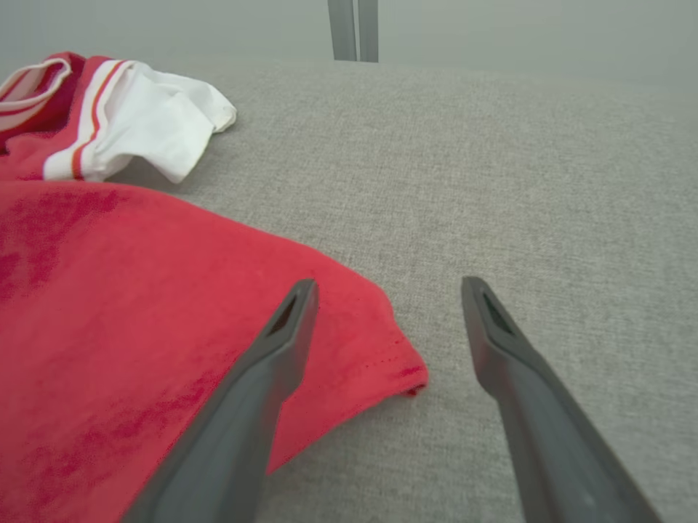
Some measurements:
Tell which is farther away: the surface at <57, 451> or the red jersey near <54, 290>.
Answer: The red jersey near <54, 290> is deeper.
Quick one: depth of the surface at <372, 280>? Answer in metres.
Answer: About 0.145 metres.
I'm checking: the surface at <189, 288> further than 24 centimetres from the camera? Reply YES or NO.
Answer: NO
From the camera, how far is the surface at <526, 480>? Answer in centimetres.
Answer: Around 6.2 centimetres.
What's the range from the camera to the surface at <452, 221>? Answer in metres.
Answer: I'd say 0.164 metres.
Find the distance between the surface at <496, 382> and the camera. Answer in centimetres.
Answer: That's 7.9 centimetres.
